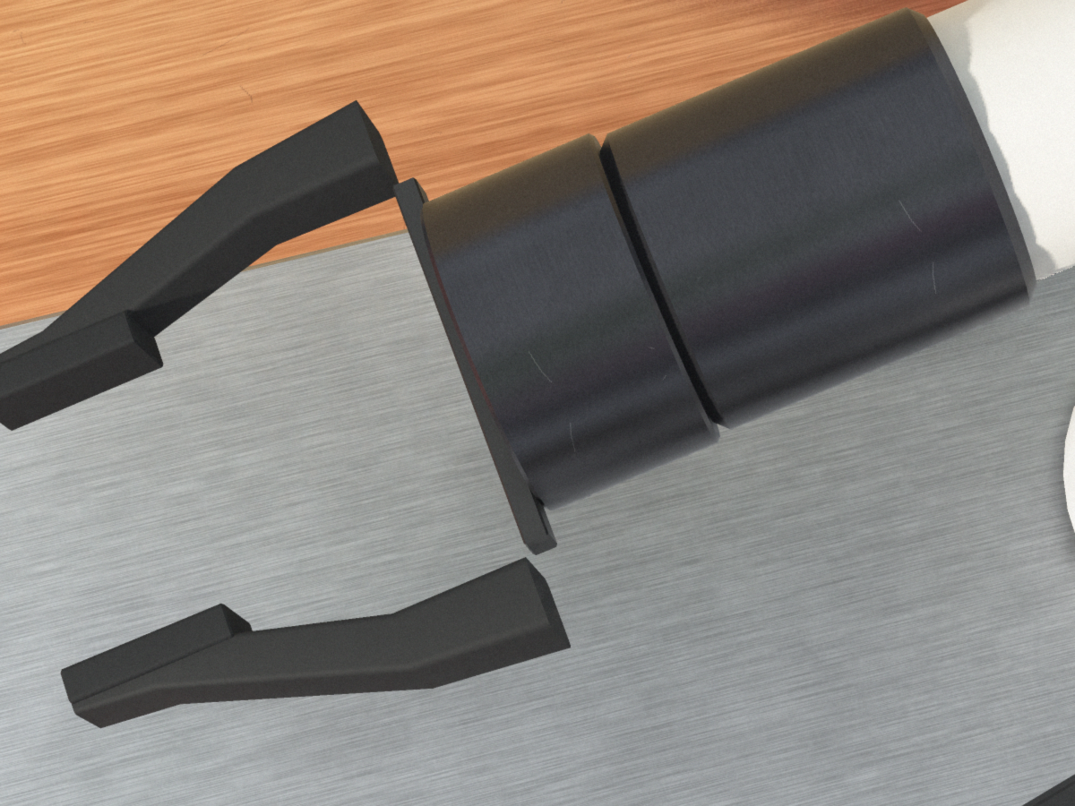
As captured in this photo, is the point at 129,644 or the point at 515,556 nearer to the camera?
the point at 129,644

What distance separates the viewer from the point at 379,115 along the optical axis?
1.255 m

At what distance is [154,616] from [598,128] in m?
0.554

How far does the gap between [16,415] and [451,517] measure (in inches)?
5.28

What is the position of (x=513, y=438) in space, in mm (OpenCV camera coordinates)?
(-5, 8, 679)

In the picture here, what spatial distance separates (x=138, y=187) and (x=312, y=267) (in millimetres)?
430

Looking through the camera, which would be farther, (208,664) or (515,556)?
(515,556)

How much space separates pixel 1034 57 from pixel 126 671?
0.792 feet

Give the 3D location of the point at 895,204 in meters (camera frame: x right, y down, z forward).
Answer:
(0.077, -0.042, 0.667)

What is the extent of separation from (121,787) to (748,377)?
216 millimetres

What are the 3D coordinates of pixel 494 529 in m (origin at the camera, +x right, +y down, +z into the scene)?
(-0.011, 0.033, 0.819)

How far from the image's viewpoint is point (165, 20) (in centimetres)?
113.7

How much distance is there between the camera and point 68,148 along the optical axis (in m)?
1.211

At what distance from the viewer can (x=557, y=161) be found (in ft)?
2.268

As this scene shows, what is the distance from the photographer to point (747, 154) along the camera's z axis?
0.674 m

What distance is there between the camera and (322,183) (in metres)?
0.721

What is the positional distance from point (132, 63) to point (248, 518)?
1.255 ft

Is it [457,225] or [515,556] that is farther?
[515,556]

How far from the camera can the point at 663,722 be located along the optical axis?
0.801m

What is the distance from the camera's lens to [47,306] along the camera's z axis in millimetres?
1345

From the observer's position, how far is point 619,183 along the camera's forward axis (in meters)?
0.681
